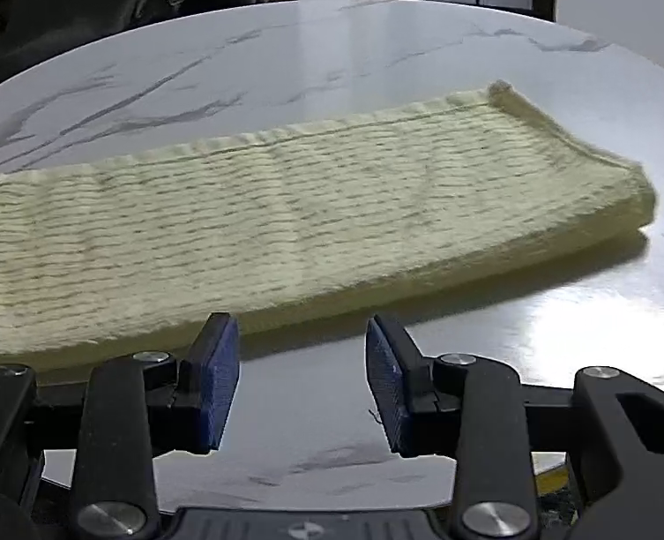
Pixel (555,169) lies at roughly 12.8 inches from the camera.
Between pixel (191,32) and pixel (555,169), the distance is 15.2 inches.
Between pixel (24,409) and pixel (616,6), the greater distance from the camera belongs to pixel (616,6).
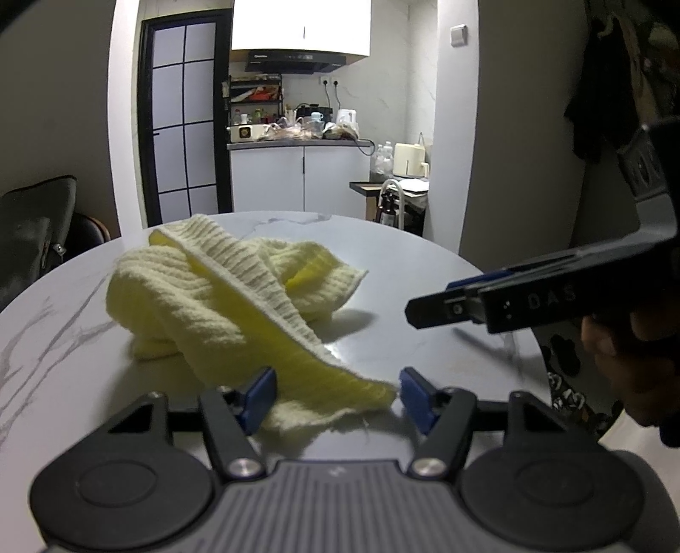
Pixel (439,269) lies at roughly 12.6 inches from the camera.
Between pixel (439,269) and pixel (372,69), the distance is 105.9 inches.
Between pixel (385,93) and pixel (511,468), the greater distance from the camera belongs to pixel (385,93).
